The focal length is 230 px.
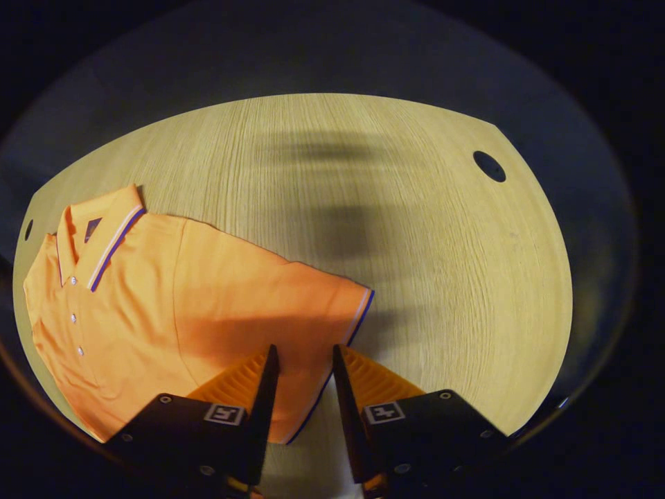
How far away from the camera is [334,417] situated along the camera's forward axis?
11.1 centimetres

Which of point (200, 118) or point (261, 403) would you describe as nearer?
point (261, 403)

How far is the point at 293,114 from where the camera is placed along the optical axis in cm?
19.2

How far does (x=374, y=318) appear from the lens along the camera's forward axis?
137 millimetres

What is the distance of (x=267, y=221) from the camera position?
5.92 inches

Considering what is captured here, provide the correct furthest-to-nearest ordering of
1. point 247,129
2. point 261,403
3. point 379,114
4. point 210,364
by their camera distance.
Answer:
1. point 379,114
2. point 247,129
3. point 210,364
4. point 261,403

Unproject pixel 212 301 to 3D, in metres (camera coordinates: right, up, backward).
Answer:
(-0.079, -0.040, -0.129)

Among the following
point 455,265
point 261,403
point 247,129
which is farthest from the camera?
point 247,129

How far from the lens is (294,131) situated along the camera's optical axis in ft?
0.600

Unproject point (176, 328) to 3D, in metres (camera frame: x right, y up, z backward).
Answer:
(-0.106, -0.062, -0.118)

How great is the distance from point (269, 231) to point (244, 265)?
0.031m

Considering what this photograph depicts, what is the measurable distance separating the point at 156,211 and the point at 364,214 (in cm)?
17.3

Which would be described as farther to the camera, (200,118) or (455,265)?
(200,118)

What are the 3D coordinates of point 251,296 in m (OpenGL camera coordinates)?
(-0.051, -0.035, -0.134)

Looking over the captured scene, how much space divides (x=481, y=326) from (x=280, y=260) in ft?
0.543

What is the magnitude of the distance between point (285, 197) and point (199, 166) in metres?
0.092

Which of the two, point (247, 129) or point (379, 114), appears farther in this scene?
point (379, 114)

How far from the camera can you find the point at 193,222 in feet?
0.467

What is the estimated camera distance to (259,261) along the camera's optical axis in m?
0.143

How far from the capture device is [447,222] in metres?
0.166

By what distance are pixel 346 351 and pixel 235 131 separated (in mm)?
234

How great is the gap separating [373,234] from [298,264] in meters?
0.057

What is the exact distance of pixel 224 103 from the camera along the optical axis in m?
0.195
